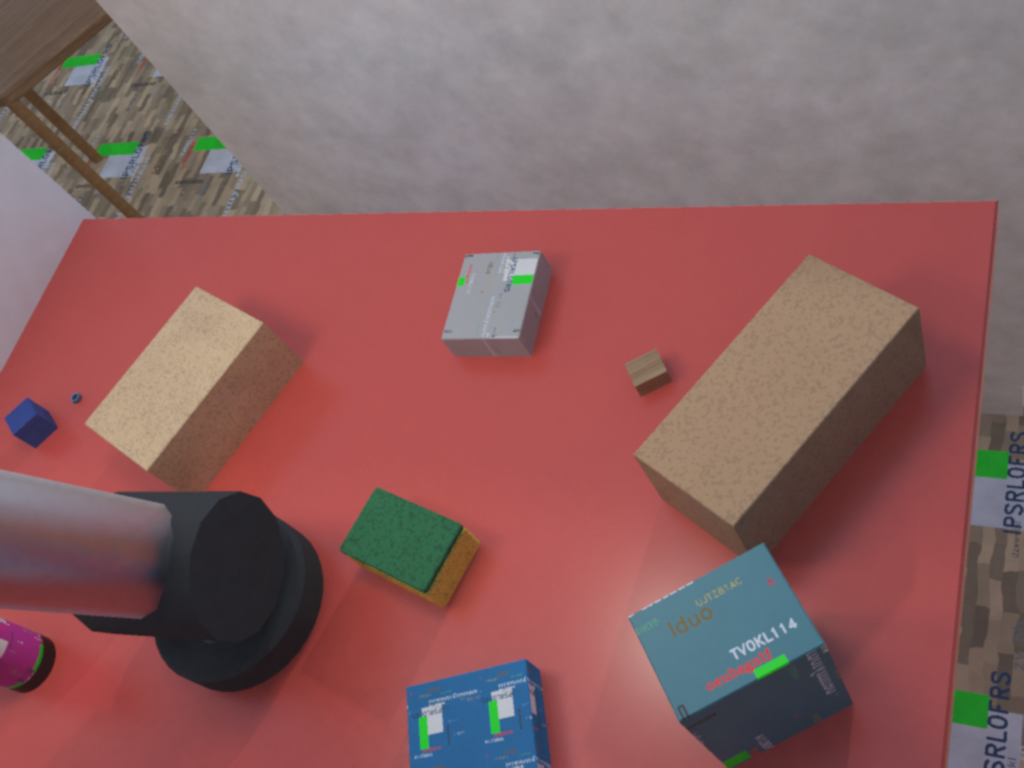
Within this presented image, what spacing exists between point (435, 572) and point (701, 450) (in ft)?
0.69

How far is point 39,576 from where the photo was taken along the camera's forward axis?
0.61m

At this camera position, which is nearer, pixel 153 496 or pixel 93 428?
pixel 153 496

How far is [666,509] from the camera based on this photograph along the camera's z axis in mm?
744

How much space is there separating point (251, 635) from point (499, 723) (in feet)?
0.70

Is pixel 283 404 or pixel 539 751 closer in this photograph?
pixel 539 751

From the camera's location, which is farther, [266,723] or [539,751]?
[266,723]

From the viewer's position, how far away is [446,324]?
0.87 meters

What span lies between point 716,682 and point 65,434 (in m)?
0.73

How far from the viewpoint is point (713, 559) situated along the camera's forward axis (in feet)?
2.34

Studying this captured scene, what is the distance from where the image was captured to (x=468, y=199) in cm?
137.4

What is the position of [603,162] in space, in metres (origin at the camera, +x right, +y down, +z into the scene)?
(0.107, -0.259, 1.230)

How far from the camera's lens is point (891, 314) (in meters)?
0.67

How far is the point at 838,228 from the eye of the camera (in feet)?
2.64

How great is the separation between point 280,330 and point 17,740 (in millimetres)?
409

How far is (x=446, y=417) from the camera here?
2.817ft

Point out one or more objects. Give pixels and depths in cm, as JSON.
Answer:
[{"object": "block", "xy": [648, 372], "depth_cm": 78.7}]

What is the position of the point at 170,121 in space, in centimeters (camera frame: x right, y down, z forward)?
(-86.5, -66.5, 266.3)
